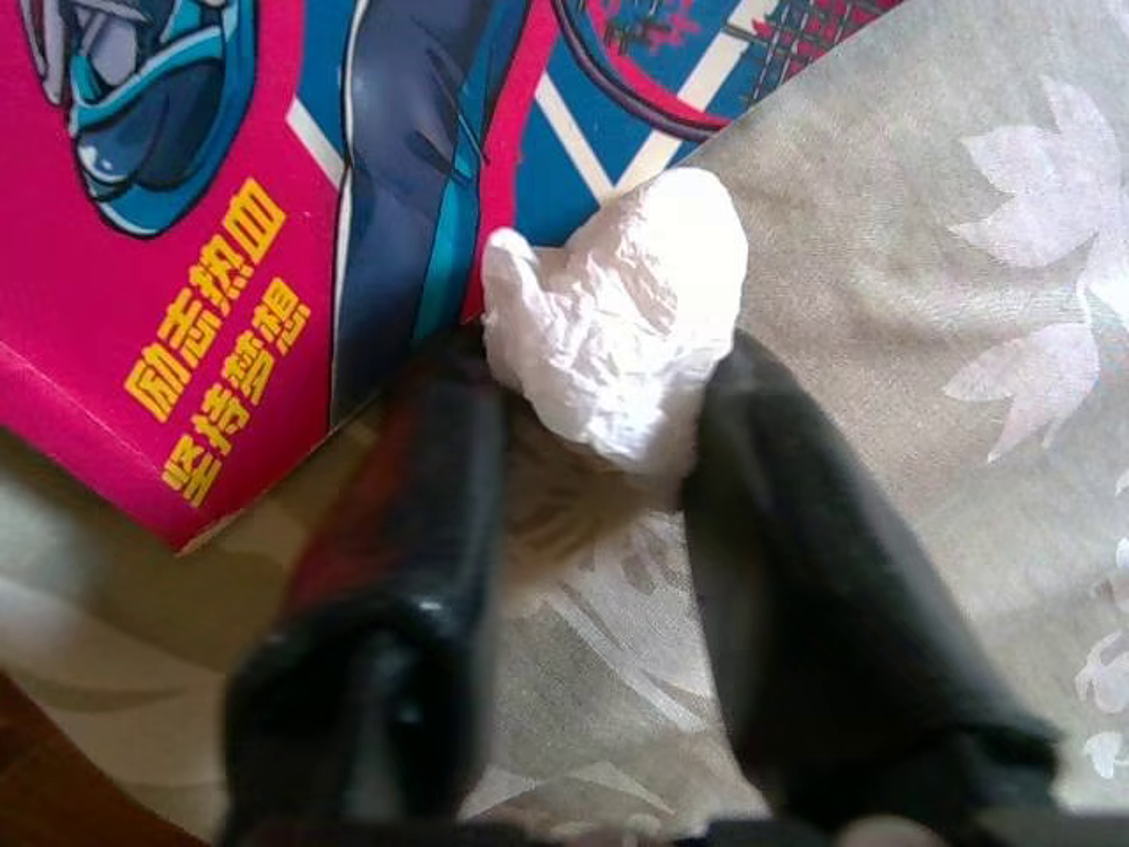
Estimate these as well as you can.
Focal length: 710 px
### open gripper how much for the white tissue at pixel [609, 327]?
about 3.1 cm

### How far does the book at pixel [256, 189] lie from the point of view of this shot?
about 7.6 cm

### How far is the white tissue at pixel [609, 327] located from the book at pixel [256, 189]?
about 4.1 cm

